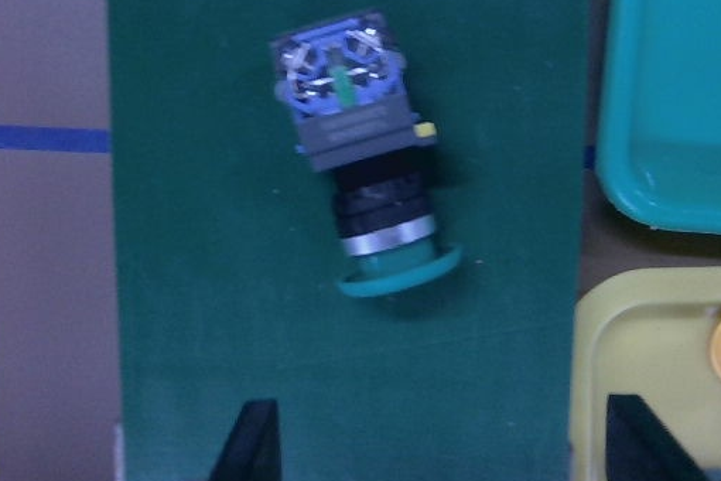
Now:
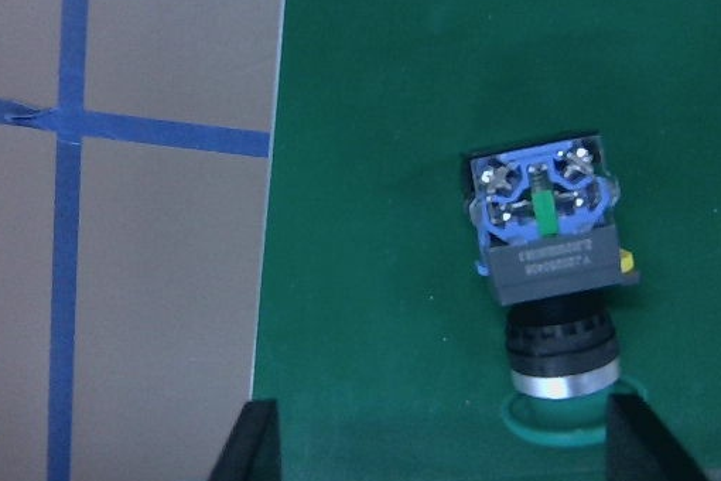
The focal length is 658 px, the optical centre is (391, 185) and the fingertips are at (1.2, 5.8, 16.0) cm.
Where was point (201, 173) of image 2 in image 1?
[78, 172]
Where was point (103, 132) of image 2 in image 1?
out of view
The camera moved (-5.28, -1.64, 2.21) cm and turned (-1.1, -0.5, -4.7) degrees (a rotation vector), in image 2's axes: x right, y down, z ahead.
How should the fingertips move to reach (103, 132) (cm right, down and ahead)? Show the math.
In image 1: out of view, so can't triangulate
Estimated depth: about 25.7 cm
Right of the camera = (x - centre x) * depth / focal length = (103 - 391) * 25.7 / 658 = -11.2 cm
Down from the camera = (y - centre y) * depth / focal length = (132 - 185) * 25.7 / 658 = -2.1 cm
Offset = (right, down, depth) - fingertips = (-11.2, -2.1, 25.7) - (1.2, 5.8, 16.0) = (-12.4, -7.9, 9.7) cm
Is that point where the fingertips would close? no
